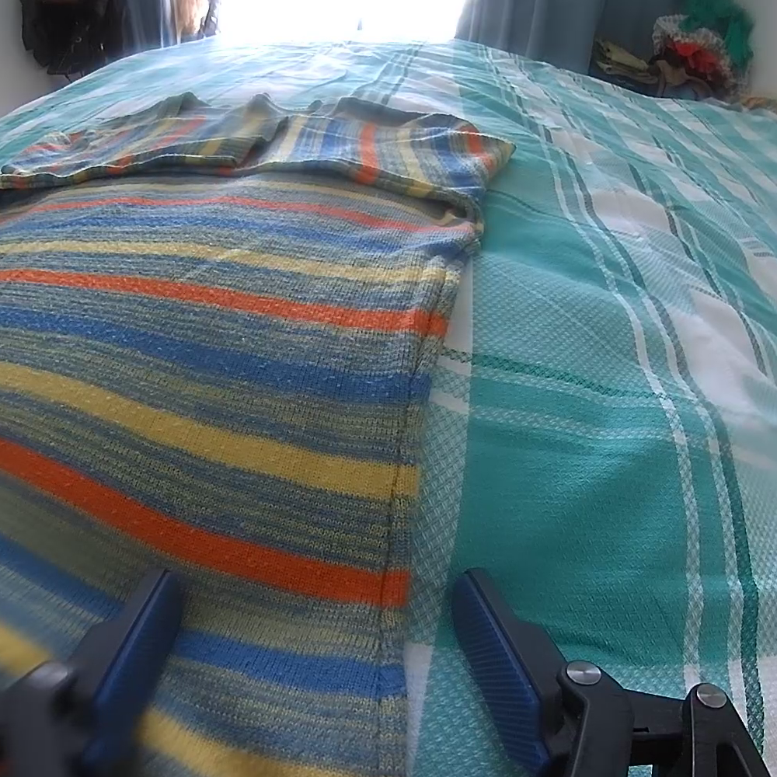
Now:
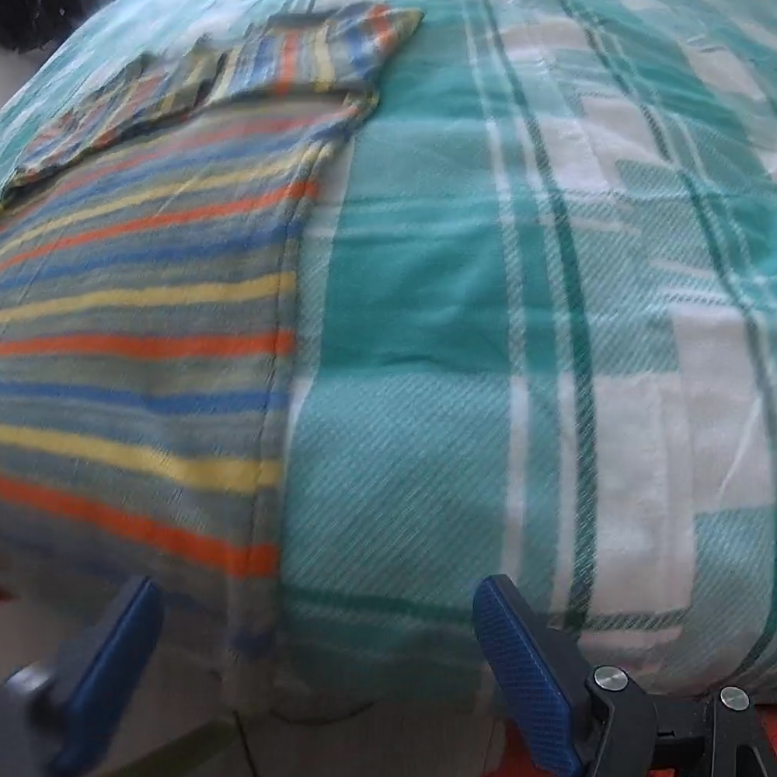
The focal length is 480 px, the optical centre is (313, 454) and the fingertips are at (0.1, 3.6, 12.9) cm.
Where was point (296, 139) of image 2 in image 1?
[397, 244]
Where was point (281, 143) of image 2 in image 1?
[374, 242]
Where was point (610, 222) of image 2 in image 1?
[760, 456]
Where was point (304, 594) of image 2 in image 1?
out of view
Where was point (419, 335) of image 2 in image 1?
[588, 604]
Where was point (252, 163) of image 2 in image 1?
[335, 256]
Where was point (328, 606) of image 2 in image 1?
out of view
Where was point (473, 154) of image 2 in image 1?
[617, 333]
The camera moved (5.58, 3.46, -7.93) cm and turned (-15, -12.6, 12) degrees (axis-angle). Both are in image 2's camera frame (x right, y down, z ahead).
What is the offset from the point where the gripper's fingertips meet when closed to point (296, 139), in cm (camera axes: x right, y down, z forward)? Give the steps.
Same point in image 1: (397, 244)
Lens distortion: significant, but it mostly cancels in the depth
Without the rotation = (397, 244) rotated by (15, 12.6, -12) degrees = (465, 20)
Parallax in x = 465 - 296 = 169 px
Pixels from centre = 465 - 313 = 152 px
Depth = (focal length · move right - pixels from centre · move ahead) / parallax = (480 · 5.58 - 152 · (-7.93)) / 169 = (2678.4 - (-1205.36)) / 169 = 3883.76 / 169 = 23.0 cm
Right of the camera ≈ -1.0 cm
Down from the camera ≈ -17.9 cm
Offset = (right, down, depth) - fingertips = (-1.0, -17.9, 23.0) - (0.1, 3.6, 12.9) = (-1.1, -21.5, 10.1) cm
If I closed now, would that point be between the fingertips? no
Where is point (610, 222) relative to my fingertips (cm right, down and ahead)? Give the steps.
Same point in image 1: (760, 456)
Lens distortion: too large to triangulate
Depth by eye ≈ 15.1 cm
Right of the camera ≈ 12.1 cm
Down from the camera ≈ -9.4 cm
Offset = (right, down, depth) - fingertips = (12.1, -9.4, 15.1) - (0.1, 3.6, 12.9) = (12.0, -13.0, 2.2) cm
If I closed now, would that point be between the fingertips? no
